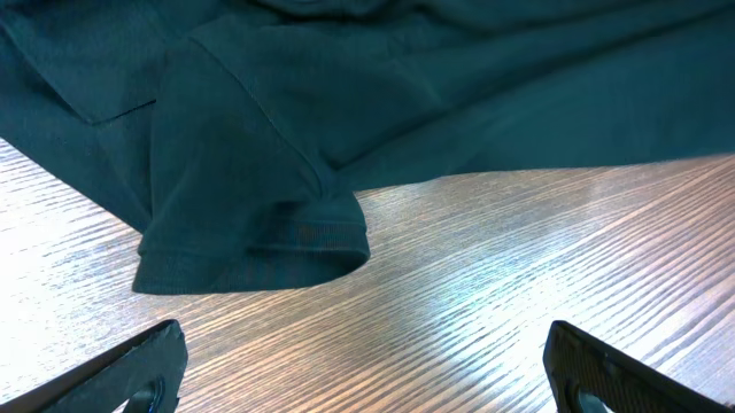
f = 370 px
When you look at this picture and think about how far things are from the camera, which would you say is nearer, the point at column 479, row 124 or the sleeve seen at column 258, row 230?
A: the point at column 479, row 124
B: the sleeve seen at column 258, row 230
B
Range to the point at column 163, row 164?
A: 18.2 cm
B: 80.8 cm
C: 49.1 cm
D: 29.9 cm
A
Please compare the point at column 175, row 171 and the point at column 526, row 72 and say which is nearer to the camera.
A: the point at column 526, row 72
B: the point at column 175, row 171
B
Quick one: how much further out is the point at column 366, row 195 than the point at column 185, row 257?
A: 4.2 cm
B: 6.1 cm
C: 8.8 cm
D: 12.8 cm
B
What is the depth value of the point at column 664, row 258?
A: 55.7 cm
B: 91.5 cm
C: 33.9 cm
D: 20.7 cm
C
If you stretched a string from the point at column 664, row 258 straight to the sleeve seen at column 258, row 230, how long would it be?
A: 23.6 cm
B: 10.0 cm
C: 15.4 cm
D: 36.1 cm
D
What's the distance between the point at column 185, row 257 and the point at column 175, row 171?
A: 8.2 cm
B: 30.8 cm
C: 4.3 cm
D: 15.9 cm
C
